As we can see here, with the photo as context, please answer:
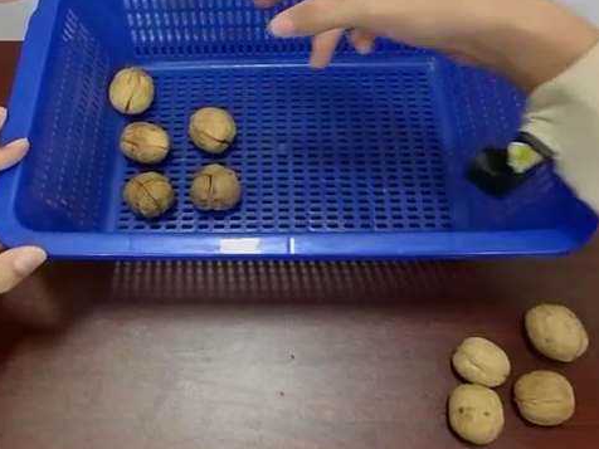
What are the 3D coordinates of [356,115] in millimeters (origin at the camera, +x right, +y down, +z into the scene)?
(46, -100, 489)

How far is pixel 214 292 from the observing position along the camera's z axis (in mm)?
430

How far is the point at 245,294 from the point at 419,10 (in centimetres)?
24.4

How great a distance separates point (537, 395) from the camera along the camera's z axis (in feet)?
1.245

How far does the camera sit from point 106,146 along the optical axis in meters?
0.456

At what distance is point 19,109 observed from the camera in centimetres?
36.6

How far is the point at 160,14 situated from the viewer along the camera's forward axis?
469 millimetres

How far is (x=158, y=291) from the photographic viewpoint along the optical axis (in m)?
0.425

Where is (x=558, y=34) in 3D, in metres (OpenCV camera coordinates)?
(0.119, -0.098, 0.280)

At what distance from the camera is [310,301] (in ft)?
1.408

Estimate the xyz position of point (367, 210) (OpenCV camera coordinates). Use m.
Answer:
(0.050, -0.012, 0.452)

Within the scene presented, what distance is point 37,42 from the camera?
386 millimetres

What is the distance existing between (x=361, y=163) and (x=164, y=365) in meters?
0.219

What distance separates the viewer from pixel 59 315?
0.414 m

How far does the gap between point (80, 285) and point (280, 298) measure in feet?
0.476
